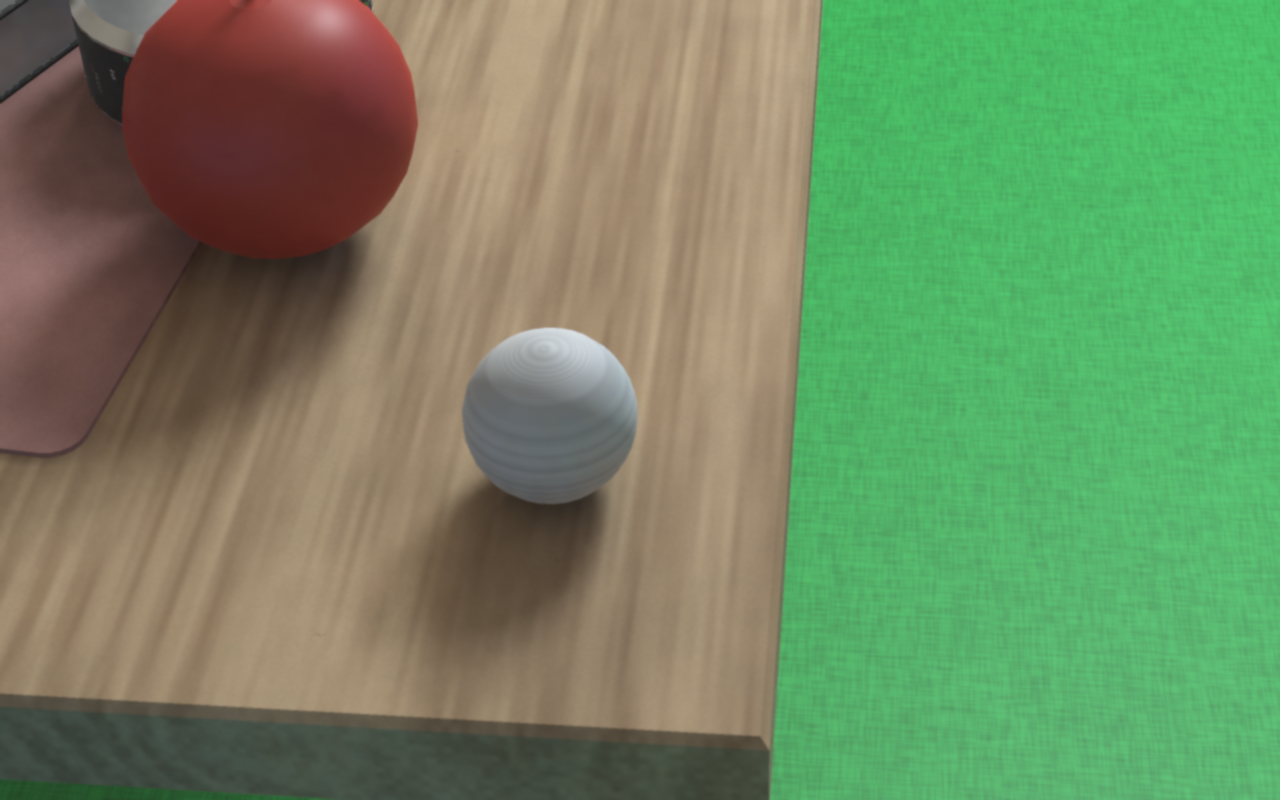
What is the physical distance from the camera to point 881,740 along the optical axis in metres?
1.263

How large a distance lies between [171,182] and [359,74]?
54 millimetres

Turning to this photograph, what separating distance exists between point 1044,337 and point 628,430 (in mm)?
1099

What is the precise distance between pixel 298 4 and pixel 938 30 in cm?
138.5

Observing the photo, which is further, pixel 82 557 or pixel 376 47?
pixel 376 47

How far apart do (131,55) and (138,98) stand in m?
0.061

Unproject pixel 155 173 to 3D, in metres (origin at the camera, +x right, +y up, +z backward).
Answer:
(-0.120, 0.056, -0.534)

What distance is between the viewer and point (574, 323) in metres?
0.545

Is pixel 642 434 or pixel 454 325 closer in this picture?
pixel 642 434

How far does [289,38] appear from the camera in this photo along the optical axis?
52.5 cm

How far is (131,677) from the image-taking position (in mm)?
459

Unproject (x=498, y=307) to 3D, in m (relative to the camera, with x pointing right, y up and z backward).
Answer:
(-0.036, 0.024, -0.551)

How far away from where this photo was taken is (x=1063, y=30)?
185.1cm

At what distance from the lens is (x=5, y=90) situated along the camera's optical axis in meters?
0.631

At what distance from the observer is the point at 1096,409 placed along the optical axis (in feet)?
4.850

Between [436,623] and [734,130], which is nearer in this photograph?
[436,623]

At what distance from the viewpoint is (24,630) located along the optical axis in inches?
18.51
